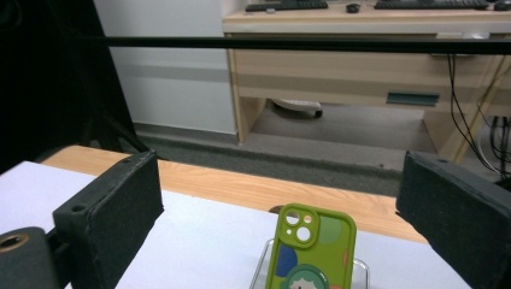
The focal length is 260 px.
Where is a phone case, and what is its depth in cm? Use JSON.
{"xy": [311, 261], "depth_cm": 24.9}
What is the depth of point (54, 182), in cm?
48.9
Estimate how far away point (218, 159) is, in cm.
160.6
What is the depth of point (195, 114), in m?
1.673
